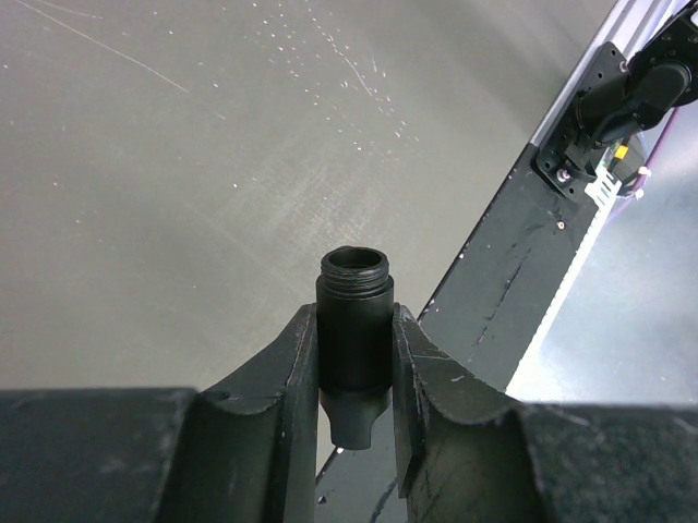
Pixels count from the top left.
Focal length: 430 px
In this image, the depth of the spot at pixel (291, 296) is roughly 33.9 centimeters.
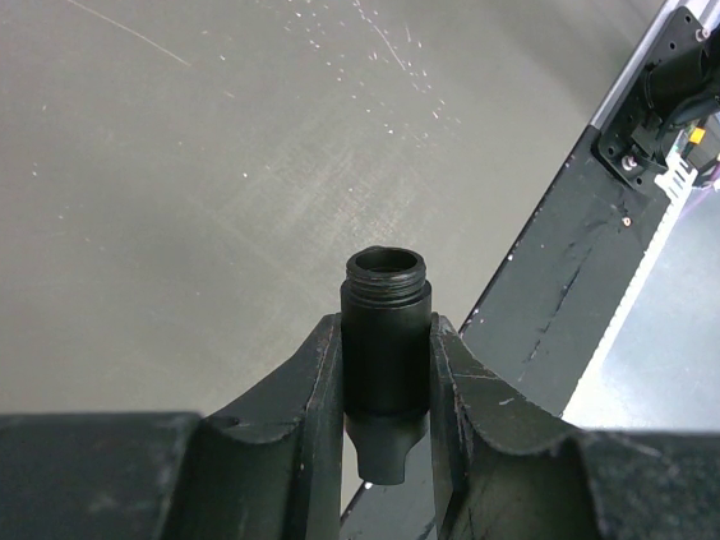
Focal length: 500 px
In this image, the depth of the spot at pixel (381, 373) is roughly 12.7 centimeters.
